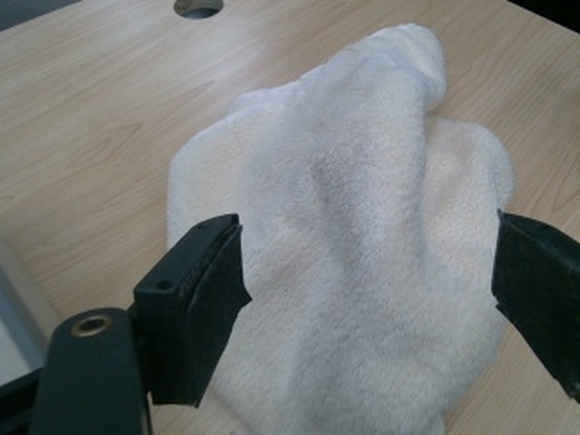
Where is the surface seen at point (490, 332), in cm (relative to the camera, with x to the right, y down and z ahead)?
(10.1, 5.8, 18.8)

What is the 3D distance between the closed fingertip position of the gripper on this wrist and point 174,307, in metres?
0.059

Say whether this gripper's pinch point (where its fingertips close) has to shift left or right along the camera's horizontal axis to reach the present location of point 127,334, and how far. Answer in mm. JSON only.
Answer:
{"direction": "left", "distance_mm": 47}

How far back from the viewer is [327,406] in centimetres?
18.4

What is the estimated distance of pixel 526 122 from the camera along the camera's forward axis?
311mm

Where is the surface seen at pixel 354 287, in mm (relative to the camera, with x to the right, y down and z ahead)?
(32, 34, 191)

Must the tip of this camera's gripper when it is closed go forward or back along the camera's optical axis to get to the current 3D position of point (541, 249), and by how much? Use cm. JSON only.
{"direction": "back", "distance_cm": 3.4}

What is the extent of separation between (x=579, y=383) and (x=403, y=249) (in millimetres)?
122

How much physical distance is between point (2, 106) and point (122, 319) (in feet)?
1.135

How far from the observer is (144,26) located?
0.389 meters

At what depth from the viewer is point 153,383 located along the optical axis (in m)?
0.074

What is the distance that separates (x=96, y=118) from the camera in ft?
1.060

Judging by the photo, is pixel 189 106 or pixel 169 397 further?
pixel 189 106

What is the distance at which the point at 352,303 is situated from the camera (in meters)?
0.189

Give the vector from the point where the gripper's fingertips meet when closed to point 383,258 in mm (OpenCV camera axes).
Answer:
(25, 12, 75)

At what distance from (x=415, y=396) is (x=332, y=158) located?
0.124 meters

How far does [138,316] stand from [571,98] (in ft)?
1.298

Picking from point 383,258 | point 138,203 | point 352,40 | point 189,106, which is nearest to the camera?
point 383,258

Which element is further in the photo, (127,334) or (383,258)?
(383,258)

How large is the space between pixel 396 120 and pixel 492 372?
148 mm

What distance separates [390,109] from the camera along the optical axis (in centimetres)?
20.5

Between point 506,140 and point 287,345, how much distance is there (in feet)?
0.789

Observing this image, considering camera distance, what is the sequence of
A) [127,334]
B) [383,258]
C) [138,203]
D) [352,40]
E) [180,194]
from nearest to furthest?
[127,334] → [383,258] → [180,194] → [138,203] → [352,40]

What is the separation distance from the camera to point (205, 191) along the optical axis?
24.8 centimetres

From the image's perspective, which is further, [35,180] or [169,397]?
[35,180]

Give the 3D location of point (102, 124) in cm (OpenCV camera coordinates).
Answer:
(-14.4, -7.3, 32.0)

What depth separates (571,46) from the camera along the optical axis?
0.365 meters
